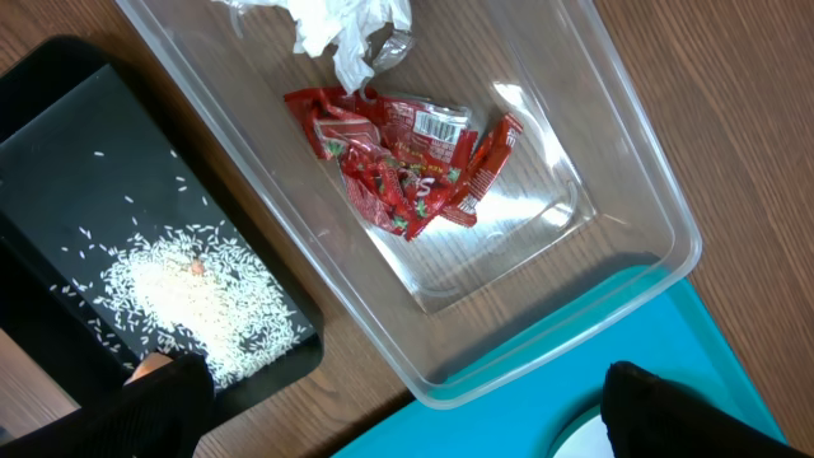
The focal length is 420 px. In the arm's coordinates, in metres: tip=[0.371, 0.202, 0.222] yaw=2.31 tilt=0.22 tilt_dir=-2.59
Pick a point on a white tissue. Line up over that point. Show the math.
White tissue: at (335, 20)
Going straight down, the gripper lands at: (394, 209)
Gap right in the image ≈ -0.034 m
Gap up in the image ≈ 0.115 m
Image right, in the arm's axes = (cos(yaw), sin(yaw)) = (cos(2.31), sin(2.31)) = (-0.674, 0.739)
Image up, in the arm's axes = (-sin(yaw), cos(yaw)) = (-0.739, -0.674)
Move = gap right × image right + gap up × image up = -0.034 × (-0.674, 0.739) + 0.115 × (-0.739, -0.674) = (-0.062, -0.103) m
New position = tip + move = (0.371, 0.202) + (-0.062, -0.103) = (0.309, 0.099) m
Distance to move = √((-0.062)² + (-0.103)²) = 0.120 m
Lined up before the move (within 0.02 m)? 0.120 ≥ 0.02, so no
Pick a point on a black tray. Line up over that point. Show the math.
Black tray: at (74, 115)
Going straight down, the gripper lands at: (394, 209)
Gap right in the image ≈ -0.228 m
Gap up in the image ≈ 0.064 m
Image right, in the arm's axes = (cos(yaw), sin(yaw)) = (cos(2.31), sin(2.31)) = (-0.674, 0.739)
Image up, in the arm's axes = (-sin(yaw), cos(yaw)) = (-0.739, -0.674)
Move = gap right × image right + gap up × image up = -0.228 × (-0.674, 0.739) + 0.064 × (-0.739, -0.674) = (0.106, -0.212) m
New position = tip + move = (0.371, 0.202) + (0.106, -0.212) = (0.477, -0.010) m
Distance to move = √(0.106² + (-0.212)²) = 0.237 m
Lined up before the move (within 0.02 m)? 0.237 ≥ 0.02, so no
